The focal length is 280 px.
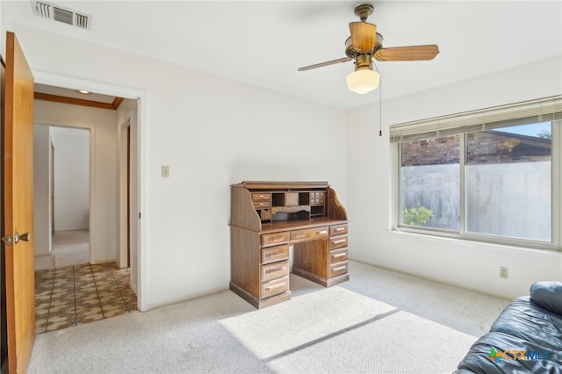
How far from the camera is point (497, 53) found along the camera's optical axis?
2490mm

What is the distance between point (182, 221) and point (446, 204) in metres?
3.09

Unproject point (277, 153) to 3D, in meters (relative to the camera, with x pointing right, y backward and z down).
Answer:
(-0.04, -3.57, -0.43)

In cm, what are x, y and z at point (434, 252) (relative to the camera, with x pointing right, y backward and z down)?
(185, -338, 79)

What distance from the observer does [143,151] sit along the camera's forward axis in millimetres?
2578

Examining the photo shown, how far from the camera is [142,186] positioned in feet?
8.44

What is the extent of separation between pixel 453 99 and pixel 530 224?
1.52 m

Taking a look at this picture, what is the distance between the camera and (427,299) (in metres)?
2.84

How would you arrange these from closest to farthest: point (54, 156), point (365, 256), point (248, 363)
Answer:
1. point (248, 363)
2. point (365, 256)
3. point (54, 156)

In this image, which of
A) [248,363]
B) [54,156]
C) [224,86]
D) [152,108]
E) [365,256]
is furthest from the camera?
[54,156]

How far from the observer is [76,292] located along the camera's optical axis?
300cm

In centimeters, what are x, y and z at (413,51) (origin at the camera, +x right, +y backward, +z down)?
(85, -179, -87)

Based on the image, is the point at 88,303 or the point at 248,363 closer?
the point at 248,363

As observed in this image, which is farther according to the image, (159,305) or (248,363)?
(159,305)

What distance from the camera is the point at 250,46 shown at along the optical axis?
2.38 m

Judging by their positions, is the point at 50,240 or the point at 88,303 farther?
the point at 50,240

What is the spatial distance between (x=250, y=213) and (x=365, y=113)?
2450mm

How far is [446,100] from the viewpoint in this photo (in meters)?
3.26

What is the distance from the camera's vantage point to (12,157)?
1.52 m

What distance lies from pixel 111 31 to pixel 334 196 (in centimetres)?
279

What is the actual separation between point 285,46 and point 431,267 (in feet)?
9.85

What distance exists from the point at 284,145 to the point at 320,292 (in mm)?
1838

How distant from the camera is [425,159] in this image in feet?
11.9
